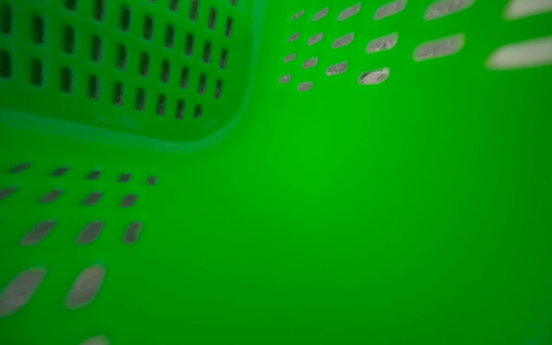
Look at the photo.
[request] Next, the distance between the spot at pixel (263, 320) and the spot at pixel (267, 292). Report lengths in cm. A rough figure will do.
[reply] ~1 centimeter.
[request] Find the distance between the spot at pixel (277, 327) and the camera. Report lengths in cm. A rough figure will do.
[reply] ~4 centimeters.
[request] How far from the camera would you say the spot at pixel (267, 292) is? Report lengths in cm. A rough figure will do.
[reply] ~4 centimeters.
